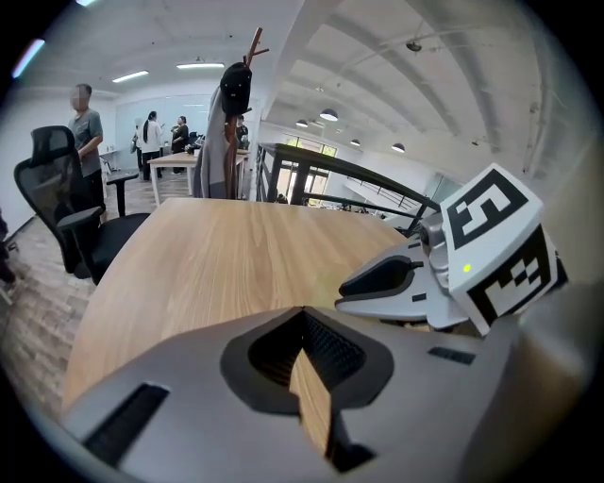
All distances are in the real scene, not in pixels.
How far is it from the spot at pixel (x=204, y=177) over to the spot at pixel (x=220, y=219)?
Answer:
49.9 cm
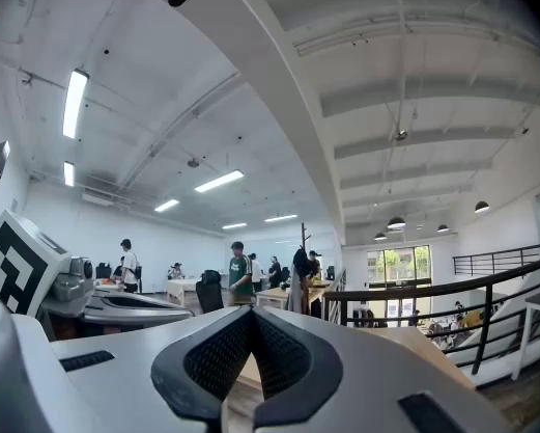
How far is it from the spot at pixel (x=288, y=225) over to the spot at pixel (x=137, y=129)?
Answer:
561.0 cm
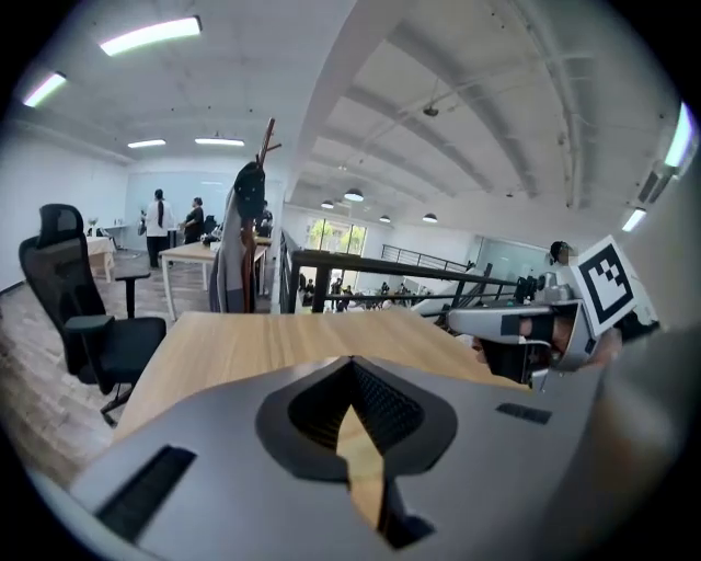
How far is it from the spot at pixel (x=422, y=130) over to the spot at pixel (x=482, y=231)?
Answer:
384.4 cm
